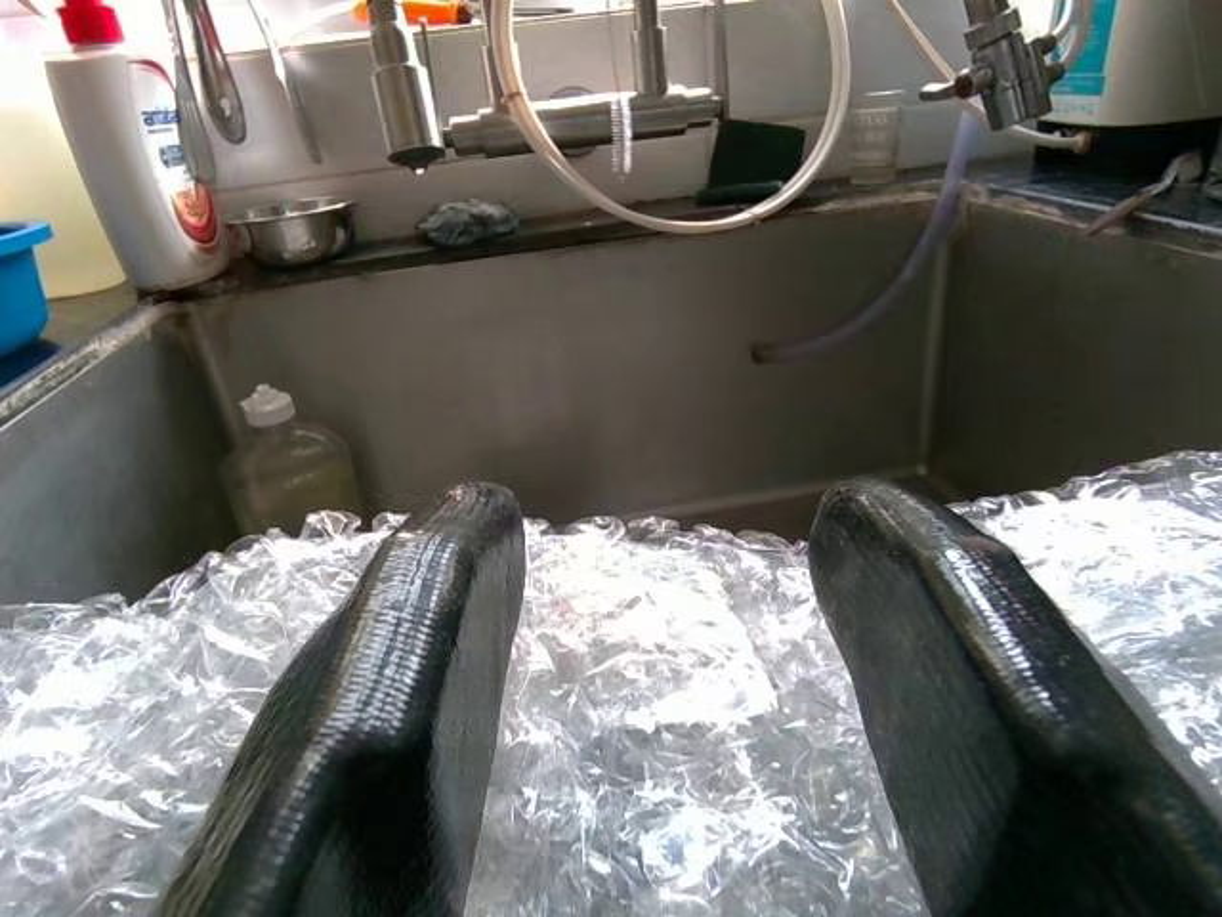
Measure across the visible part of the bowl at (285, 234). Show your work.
Real span ≈ 7.5 cm
Edge pixels: (241, 242), (352, 224)
Apparent span = sqrt((352 - 241)^2 + (242 - 224)^2) = 112 px
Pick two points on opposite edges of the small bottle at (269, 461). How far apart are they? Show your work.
Real span ≈ 7.5 cm
Edge pixels: (222, 477), (338, 439)
Apparent span = sqrt((338 - 222)^2 + (477 - 439)^2) = 122 px
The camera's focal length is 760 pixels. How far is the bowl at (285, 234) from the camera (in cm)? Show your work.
Depth = focal length * real span / apparent span = 760 * 7.5 / 112 = 50.9 cm
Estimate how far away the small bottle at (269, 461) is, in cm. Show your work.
Depth = focal length * real span / apparent span = 760 * 7.5 / 122 = 46.7 cm
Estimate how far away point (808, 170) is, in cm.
51.3
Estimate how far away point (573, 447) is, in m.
0.574
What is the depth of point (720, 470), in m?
0.600
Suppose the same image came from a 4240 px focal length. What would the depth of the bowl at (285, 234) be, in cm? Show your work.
Depth = focal length * real span / apparent span = 4240 * 7.5 / 112 = 283.9 cm
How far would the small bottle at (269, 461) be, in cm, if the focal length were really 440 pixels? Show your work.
Depth = focal length * real span / apparent span = 440 * 7.5 / 122 = 27.0 cm
